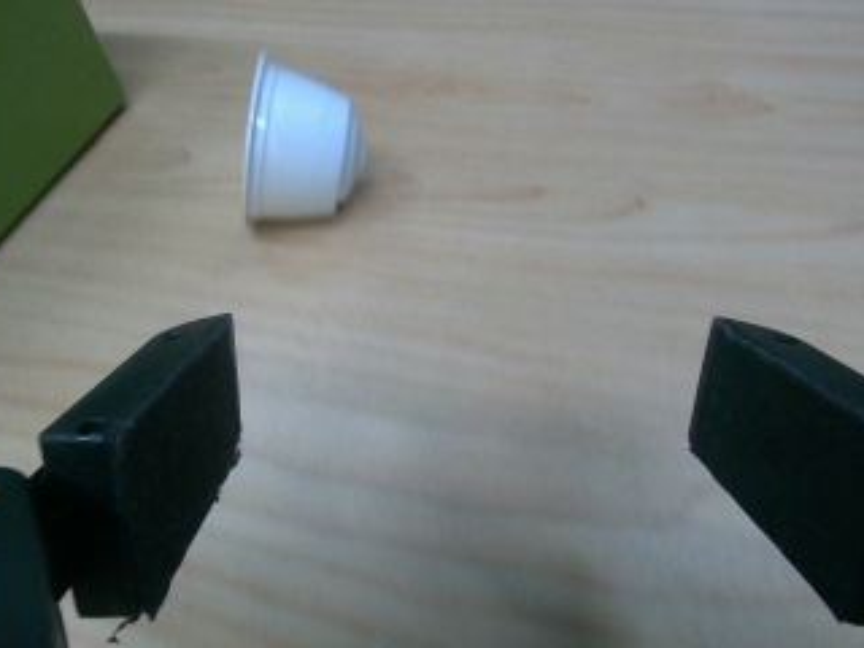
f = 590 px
the small white cup located at 306,155 grip opening: 3.4 centimetres
the small white cup located at 306,155 depth value: 17.2 centimetres
